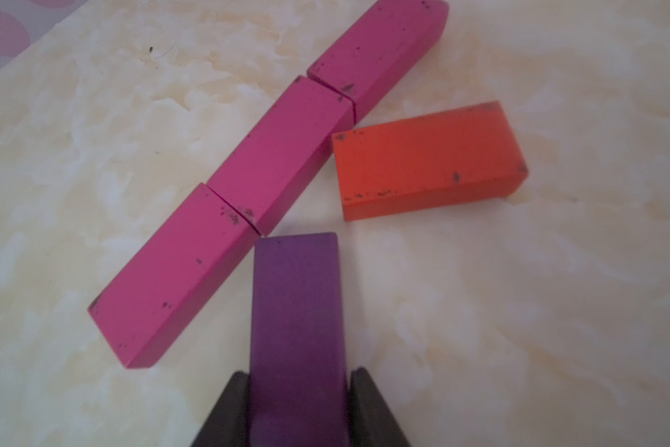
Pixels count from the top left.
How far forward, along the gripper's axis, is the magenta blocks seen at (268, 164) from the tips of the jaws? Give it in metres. Around 0.053 m to go.
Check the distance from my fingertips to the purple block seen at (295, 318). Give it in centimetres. Looks like 2.1 cm.
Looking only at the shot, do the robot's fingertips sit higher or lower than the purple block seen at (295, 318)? The robot's fingertips are lower in the shot.
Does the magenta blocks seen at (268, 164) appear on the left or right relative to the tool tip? Left, judging by the image.
